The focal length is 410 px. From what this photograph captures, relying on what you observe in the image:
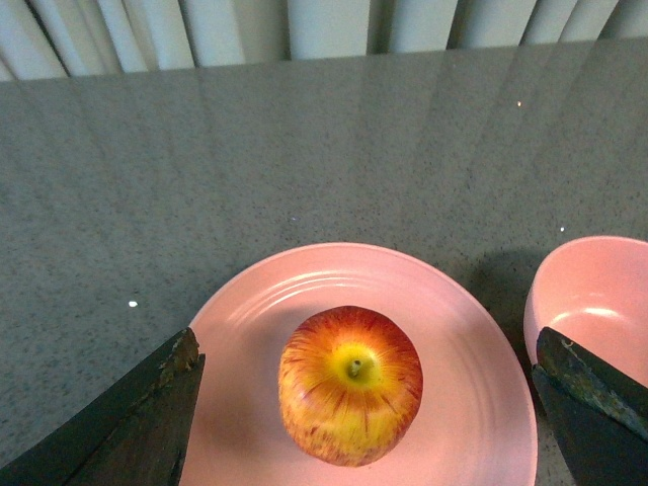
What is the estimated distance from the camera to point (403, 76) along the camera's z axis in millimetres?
491

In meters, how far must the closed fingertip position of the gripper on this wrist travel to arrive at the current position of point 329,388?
0.08

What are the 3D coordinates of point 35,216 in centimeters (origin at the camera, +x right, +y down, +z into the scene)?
(-23.3, -2.6, 32.3)

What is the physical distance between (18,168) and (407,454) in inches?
15.51

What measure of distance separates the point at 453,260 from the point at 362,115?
203 mm

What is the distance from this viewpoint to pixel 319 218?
0.33 m

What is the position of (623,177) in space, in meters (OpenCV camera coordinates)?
(0.291, -0.069, 0.388)

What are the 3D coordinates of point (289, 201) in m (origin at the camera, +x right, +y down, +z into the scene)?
(-0.029, -0.040, 0.345)

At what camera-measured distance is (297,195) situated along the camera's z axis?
0.35m

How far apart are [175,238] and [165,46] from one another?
0.27 metres

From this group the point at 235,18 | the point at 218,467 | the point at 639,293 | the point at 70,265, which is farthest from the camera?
the point at 235,18

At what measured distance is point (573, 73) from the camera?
514mm

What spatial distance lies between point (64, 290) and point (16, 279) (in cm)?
3.7

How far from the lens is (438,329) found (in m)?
0.26

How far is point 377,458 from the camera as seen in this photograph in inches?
7.04

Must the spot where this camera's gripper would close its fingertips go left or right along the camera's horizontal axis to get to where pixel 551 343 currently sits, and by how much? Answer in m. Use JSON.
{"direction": "right", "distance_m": 0.043}

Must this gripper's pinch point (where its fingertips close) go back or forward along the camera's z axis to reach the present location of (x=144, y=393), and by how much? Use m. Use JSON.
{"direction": "back", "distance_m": 0.027}

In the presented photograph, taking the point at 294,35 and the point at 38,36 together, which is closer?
the point at 38,36

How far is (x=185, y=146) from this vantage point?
387 millimetres

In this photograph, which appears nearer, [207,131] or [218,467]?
[218,467]

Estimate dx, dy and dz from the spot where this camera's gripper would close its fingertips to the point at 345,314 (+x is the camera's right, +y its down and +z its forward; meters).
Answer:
(0.002, 0.011, 0.098)

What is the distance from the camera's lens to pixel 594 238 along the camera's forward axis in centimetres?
25.5

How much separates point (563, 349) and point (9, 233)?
1.222ft

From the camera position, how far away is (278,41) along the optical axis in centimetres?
50.8

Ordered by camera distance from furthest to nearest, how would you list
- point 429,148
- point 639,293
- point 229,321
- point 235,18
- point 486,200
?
1. point 235,18
2. point 429,148
3. point 486,200
4. point 639,293
5. point 229,321

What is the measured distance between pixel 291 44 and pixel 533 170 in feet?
1.08

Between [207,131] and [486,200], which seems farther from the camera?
[207,131]
